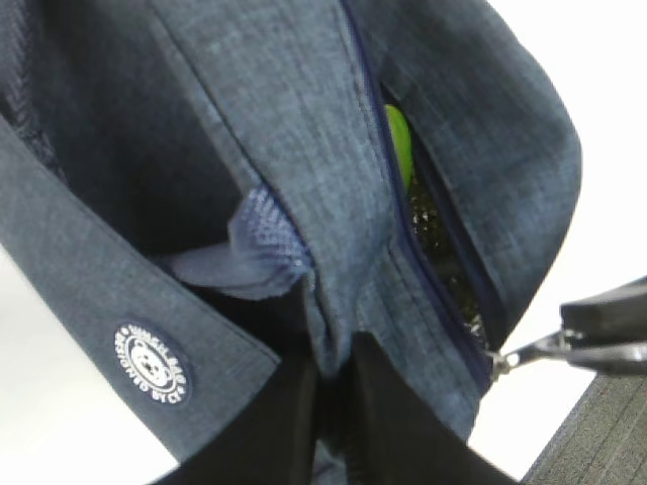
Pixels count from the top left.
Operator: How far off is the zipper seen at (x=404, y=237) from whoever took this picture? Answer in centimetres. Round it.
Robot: 12 cm.
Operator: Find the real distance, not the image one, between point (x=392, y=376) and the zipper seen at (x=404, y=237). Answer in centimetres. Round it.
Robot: 3 cm.
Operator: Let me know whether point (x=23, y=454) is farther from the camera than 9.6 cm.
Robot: Yep.
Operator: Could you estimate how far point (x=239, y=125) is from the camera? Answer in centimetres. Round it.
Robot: 9 cm.
